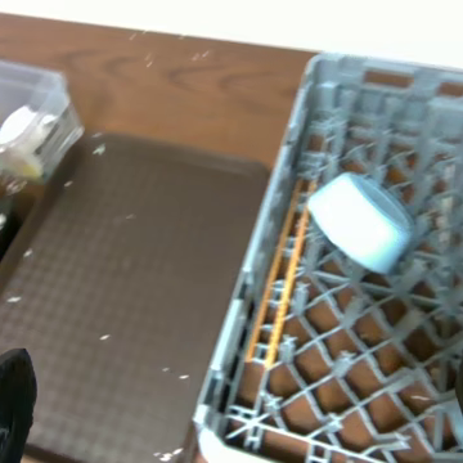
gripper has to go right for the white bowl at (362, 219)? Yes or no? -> Yes.
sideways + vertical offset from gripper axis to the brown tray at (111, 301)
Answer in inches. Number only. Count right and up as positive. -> -6.4, -8.4
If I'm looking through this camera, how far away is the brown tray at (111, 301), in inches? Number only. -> 19.5
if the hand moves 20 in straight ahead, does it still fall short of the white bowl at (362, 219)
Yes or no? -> No.
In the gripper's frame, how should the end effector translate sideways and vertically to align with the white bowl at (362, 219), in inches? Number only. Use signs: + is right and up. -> 4.3, -3.4
